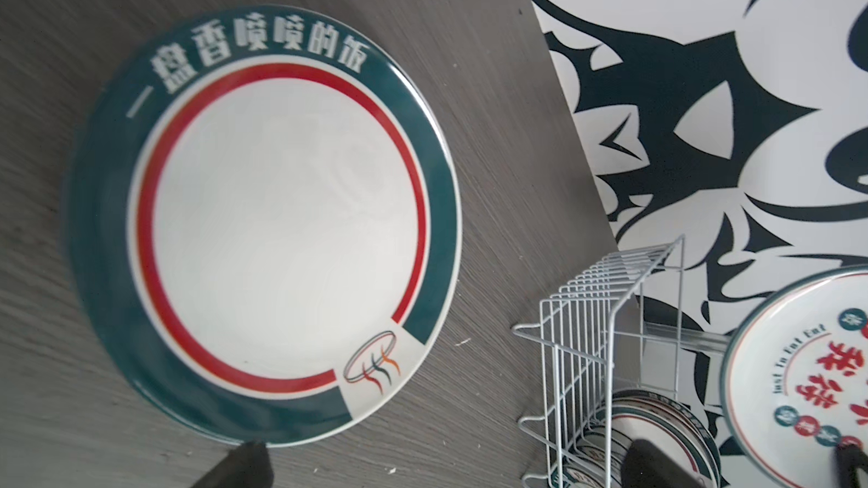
The green-rimmed plate at (261, 209) — how wide is it in reality? 8 in
How far off is the green-rimmed plate at (261, 209) from whoever took this picture? 7 in
